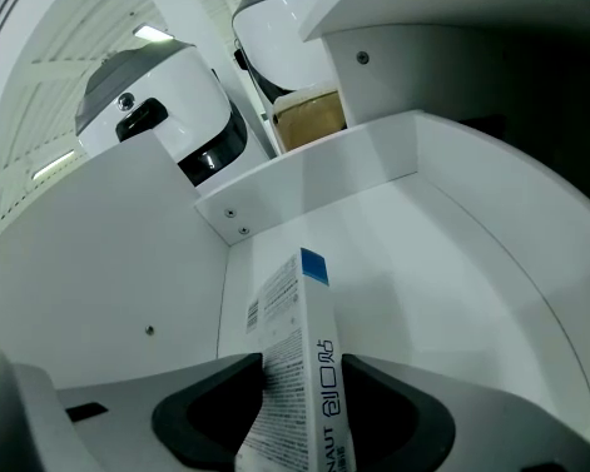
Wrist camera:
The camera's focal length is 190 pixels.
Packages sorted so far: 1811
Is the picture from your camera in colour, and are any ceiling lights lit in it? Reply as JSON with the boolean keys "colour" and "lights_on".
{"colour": true, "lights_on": true}
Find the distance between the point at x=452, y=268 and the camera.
approximately 12.5 centimetres
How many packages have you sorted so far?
1811 packages
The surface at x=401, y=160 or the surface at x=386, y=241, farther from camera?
the surface at x=401, y=160
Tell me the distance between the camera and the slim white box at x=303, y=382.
approximately 6.8 centimetres
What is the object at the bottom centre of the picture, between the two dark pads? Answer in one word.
Box
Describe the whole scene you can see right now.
My gripper's dark pads are holding a slim white carton with printed text and a blue patch at its end, over a white compartment with raised walls. Behind it are glossy white and black machines and something brown like cardboard. Lit ceiling lights show at the upper left.
